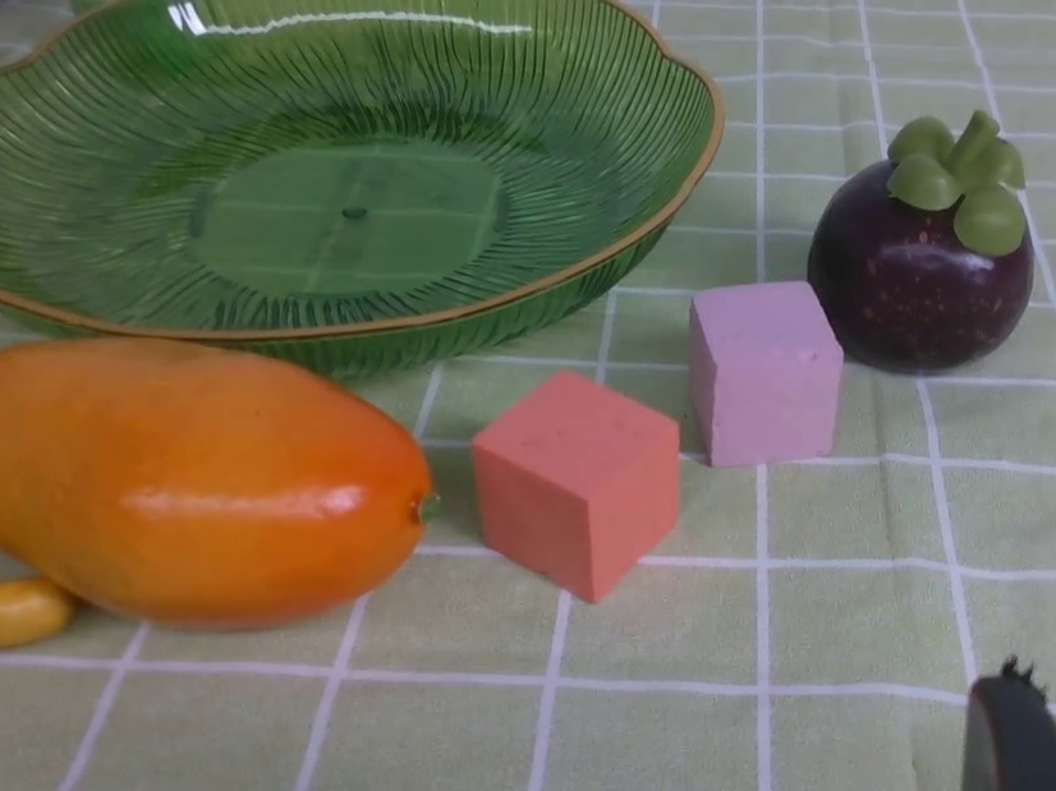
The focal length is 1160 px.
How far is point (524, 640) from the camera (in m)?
0.270
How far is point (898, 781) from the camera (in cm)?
24.4
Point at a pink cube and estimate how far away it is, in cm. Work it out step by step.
Pixel: (765, 353)
Edges: (759, 283), (774, 462)
Span in the image = sqrt((774 - 759)**2 + (462 - 283)**2) = 180 px
Actual span ~ 4.8 cm
Distance = focal length * actual span / span in the image = 1160 * 4.8 / 180 = 30.9 cm
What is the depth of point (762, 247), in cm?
39.4
